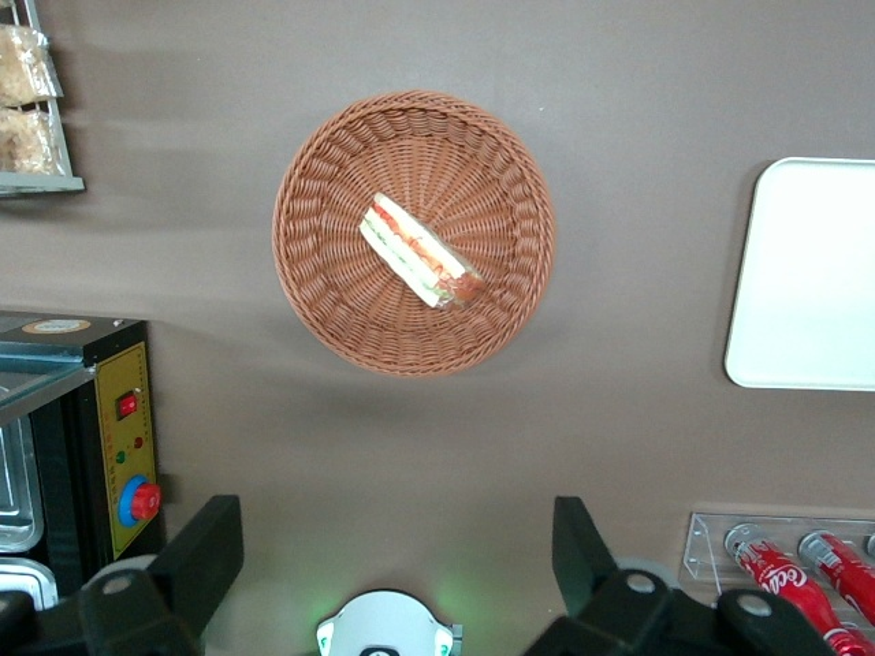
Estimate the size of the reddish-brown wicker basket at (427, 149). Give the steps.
Real size ~ 29.1 cm
Edge pixels: (412, 92), (412, 375)
Size in the image = 375 - 92 = 283 px
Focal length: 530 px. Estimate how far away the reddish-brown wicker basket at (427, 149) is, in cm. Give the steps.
Depth = focal length * real size / size in the image = 530 * 29.1 / 283 = 54.5 cm
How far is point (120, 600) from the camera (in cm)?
10.0
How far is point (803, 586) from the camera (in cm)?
60.2
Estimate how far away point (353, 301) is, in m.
0.612
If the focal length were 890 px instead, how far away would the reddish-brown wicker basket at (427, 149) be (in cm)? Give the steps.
Depth = focal length * real size / size in the image = 890 * 29.1 / 283 = 91.5 cm
